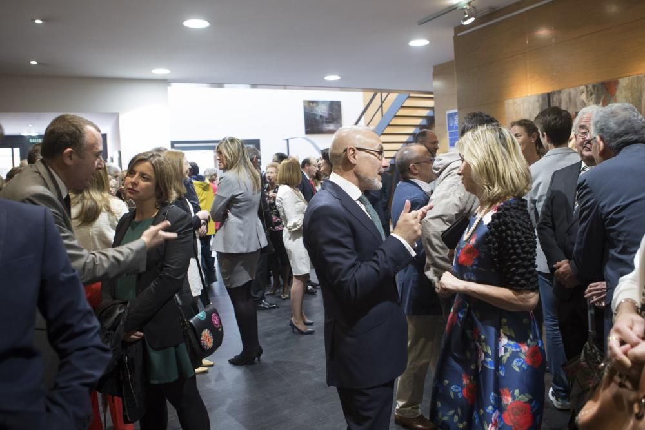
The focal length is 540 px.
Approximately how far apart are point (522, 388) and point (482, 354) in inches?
7.0

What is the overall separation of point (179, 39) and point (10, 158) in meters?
6.65

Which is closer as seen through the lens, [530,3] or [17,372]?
[17,372]

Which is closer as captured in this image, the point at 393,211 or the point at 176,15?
the point at 393,211

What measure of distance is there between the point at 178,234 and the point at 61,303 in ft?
4.05

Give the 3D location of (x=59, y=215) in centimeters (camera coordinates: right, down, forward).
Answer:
(-88, 0, 180)

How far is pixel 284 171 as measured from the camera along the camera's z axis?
5578 mm

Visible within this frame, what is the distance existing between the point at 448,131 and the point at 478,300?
679 centimetres

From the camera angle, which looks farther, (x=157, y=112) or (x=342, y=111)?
(x=342, y=111)

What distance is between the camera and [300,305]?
5.05 meters

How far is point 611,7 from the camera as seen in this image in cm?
476

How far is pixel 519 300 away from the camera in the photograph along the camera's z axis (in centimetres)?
195

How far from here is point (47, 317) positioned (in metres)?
1.18

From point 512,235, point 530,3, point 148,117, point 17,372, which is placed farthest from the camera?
point 148,117

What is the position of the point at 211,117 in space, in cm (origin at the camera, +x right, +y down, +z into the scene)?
(-323, -285, 1560)

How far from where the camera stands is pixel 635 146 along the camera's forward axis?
2.27 m

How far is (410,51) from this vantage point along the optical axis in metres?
8.16

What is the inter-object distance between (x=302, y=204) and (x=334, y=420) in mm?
2684

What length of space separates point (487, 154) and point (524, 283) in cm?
52

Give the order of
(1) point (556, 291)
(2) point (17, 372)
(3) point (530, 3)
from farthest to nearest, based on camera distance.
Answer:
(3) point (530, 3) > (1) point (556, 291) > (2) point (17, 372)

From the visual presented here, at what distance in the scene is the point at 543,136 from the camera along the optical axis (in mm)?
3418

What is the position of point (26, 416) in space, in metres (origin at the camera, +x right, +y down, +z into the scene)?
(-0.59, 0.40, 1.07)

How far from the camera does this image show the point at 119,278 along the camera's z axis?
2.46 m
